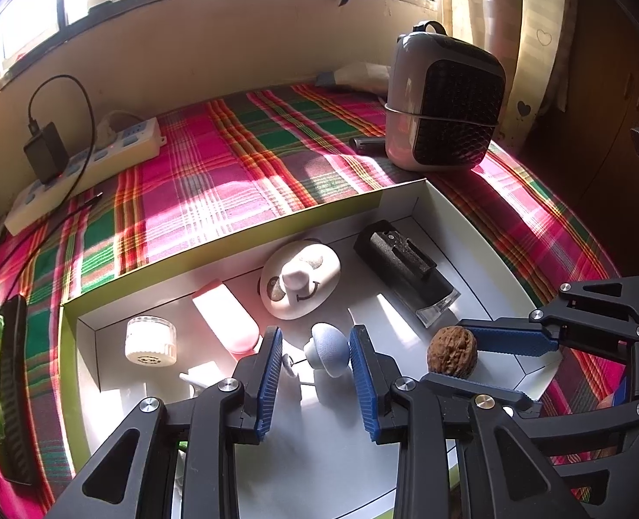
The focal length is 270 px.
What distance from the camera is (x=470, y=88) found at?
159 millimetres

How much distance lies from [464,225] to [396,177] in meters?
0.097

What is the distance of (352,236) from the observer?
174 millimetres

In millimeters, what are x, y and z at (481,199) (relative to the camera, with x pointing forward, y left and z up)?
(222, -159, 60)

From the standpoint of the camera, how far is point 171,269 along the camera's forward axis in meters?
0.122

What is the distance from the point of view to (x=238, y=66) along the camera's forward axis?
325 mm

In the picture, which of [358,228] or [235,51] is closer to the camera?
[358,228]

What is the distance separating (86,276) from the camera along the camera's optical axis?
0.480 feet

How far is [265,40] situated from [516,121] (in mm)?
753

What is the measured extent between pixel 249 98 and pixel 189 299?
1.114 ft

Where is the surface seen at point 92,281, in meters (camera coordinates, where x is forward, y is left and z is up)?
(0.144, 0.167, -0.015)

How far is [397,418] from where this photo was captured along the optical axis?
6.7cm

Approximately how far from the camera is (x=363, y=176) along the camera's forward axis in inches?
8.84

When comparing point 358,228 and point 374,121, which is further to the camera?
point 374,121

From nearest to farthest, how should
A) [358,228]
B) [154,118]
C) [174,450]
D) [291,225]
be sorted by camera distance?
1. [174,450]
2. [291,225]
3. [358,228]
4. [154,118]

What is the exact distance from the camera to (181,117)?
1.009ft

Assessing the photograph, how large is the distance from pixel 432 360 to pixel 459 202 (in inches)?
6.22

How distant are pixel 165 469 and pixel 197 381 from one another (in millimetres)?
67

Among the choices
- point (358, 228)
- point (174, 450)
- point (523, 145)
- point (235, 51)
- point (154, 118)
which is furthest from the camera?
point (523, 145)

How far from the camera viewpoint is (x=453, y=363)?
0.108m

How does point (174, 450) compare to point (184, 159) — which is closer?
point (174, 450)

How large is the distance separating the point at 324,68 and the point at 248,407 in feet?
1.648

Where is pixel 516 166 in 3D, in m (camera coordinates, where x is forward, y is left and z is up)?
(0.284, -0.278, 0.132)
